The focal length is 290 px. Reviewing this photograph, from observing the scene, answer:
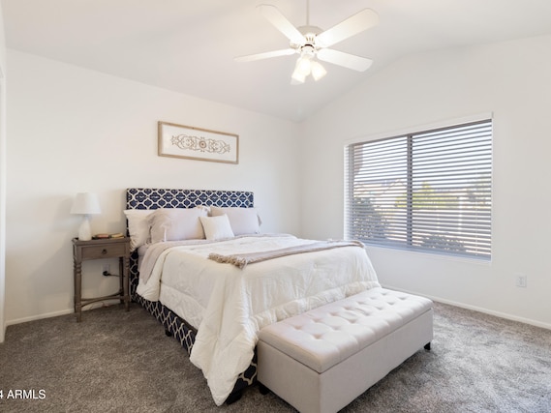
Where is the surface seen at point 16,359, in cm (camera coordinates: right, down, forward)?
(-186, 110, 218)

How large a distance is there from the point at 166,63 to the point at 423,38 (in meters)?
2.81

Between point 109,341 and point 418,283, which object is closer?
point 109,341

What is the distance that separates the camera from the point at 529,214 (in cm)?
271

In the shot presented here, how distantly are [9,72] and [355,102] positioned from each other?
390cm

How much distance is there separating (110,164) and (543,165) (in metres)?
4.38

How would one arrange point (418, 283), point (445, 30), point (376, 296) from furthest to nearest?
point (418, 283), point (445, 30), point (376, 296)

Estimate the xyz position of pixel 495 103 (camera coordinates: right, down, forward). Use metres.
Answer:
(2.26, -1.05, 2.91)

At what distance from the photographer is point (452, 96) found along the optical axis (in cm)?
323

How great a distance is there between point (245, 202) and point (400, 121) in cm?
239

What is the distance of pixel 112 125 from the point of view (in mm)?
3332

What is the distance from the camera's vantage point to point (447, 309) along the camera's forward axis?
3100 mm

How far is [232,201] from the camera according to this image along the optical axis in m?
4.21

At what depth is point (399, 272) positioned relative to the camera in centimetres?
374

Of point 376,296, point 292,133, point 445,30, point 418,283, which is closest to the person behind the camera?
point 376,296

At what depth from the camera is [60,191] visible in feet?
10.0

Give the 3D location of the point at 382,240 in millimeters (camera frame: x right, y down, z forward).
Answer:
(1496, 469, 3995)

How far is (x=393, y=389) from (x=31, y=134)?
3.75 m

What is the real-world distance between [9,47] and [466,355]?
4.72 m

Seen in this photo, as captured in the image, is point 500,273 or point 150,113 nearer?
point 500,273

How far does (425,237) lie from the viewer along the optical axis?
354 cm

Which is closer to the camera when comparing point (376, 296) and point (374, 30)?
point (376, 296)

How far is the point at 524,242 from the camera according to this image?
2.75 m
